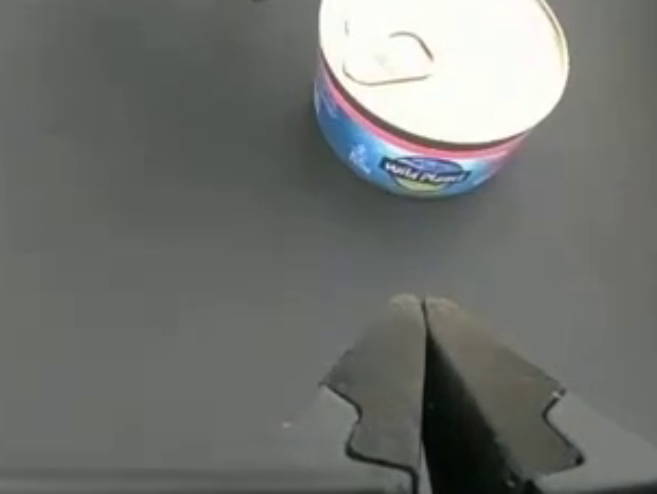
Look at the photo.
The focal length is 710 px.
camera range to the surface at (55, 296): 8.7 inches
depth reading for the can at (442, 66): 8.9 inches
the surface at (112, 438) depth (from camera): 8.1 inches
